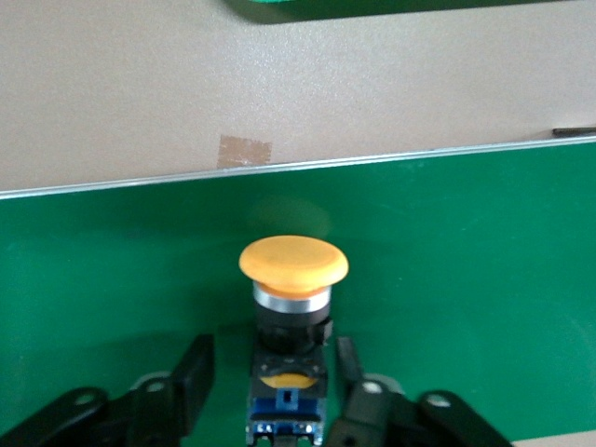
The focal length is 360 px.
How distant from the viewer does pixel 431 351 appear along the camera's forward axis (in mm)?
168

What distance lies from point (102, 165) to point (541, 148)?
21.9 cm

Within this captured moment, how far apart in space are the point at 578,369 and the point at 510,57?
6.72 inches

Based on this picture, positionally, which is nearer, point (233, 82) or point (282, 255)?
point (282, 255)

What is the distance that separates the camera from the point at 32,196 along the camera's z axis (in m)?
0.14

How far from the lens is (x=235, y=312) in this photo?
156 millimetres

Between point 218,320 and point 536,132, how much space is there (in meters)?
0.21

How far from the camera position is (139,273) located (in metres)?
0.15

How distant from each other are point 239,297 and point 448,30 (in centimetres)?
18.1

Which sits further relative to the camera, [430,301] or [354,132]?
[354,132]

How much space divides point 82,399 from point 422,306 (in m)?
0.13

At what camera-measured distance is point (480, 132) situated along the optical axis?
214 millimetres

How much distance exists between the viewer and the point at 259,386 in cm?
12.6

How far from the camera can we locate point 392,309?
16.2 cm

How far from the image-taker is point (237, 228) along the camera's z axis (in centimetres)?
14.7

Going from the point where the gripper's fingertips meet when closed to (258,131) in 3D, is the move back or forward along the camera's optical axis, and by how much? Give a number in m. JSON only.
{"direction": "forward", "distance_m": 0.041}

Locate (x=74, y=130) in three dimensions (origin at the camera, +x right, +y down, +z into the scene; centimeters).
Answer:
(-12.4, -5.2, 19.7)

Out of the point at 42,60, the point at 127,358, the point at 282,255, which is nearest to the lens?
the point at 282,255

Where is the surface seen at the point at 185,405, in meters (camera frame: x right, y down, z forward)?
(-0.040, 0.062, 0.124)

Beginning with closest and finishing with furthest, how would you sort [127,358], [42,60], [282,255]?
[282,255]
[127,358]
[42,60]

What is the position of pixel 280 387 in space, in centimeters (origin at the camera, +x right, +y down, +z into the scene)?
(-0.7, 5.6, 12.4)

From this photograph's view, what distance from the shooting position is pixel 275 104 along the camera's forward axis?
0.20 metres

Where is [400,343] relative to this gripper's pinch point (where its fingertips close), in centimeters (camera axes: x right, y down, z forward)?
(5.7, -0.5, 0.2)

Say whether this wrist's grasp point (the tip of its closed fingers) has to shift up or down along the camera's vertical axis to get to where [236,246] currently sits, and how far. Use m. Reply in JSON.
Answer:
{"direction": "up", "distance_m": 0.051}

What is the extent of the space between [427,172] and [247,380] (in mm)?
121

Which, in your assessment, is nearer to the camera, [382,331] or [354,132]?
[382,331]

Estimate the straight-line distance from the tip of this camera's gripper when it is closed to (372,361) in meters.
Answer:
0.04
